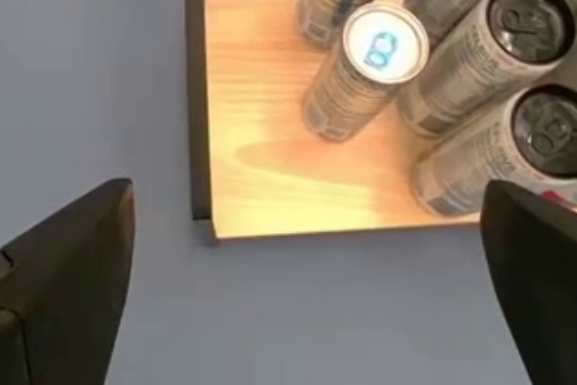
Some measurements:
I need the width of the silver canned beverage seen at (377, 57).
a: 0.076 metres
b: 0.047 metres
b
